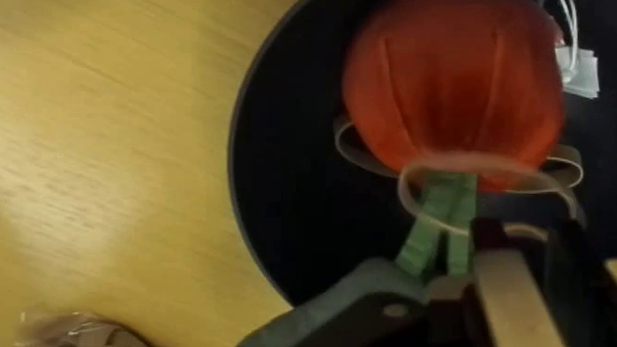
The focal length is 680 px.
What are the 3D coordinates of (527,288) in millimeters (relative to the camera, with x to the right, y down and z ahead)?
(39, 21, 118)

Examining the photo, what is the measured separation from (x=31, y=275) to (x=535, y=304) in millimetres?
297

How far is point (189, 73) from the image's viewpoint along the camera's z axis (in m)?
0.30

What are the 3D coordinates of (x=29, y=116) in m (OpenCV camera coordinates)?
(-0.118, -0.025, 0.313)

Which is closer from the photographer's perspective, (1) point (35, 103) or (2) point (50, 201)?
(1) point (35, 103)

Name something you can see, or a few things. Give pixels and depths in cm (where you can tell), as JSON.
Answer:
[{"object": "tan rubber band", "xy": [355, 145]}, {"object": "red radish", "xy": [457, 76], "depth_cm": 19.4}]

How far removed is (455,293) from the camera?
0.14 m

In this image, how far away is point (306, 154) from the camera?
0.28 meters

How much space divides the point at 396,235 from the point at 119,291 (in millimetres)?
143

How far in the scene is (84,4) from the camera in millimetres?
287

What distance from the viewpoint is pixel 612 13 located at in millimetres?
224

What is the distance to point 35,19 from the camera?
0.959 ft

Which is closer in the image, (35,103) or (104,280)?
(35,103)

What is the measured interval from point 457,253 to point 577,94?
12.4 cm

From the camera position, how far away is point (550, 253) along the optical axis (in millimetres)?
163

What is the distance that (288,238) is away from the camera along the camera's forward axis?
269 millimetres

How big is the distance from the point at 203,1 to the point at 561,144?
0.16 meters

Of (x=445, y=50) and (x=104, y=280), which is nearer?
(x=445, y=50)
